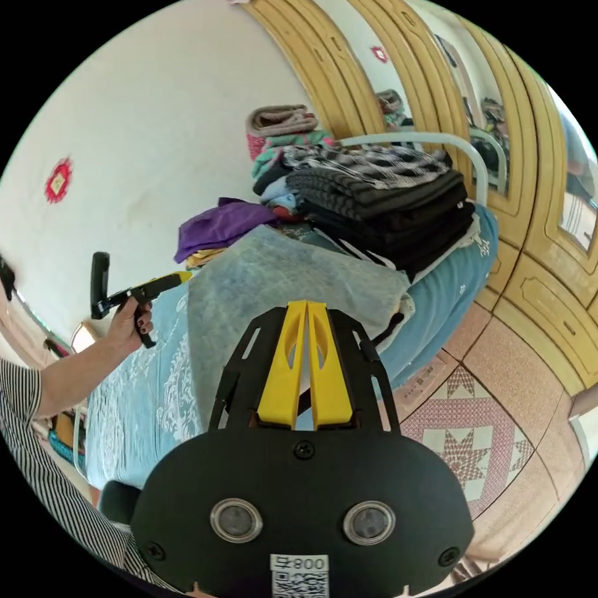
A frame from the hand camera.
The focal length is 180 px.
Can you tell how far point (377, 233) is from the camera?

Roughly 13.6 inches

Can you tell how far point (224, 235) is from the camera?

Roughly 21.3 inches

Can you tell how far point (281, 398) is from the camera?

Roughly 2.5 inches

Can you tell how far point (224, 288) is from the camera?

Roughly 14.5 inches

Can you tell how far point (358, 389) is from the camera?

Roughly 2.6 inches

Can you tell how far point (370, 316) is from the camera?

Roughly 9.8 inches

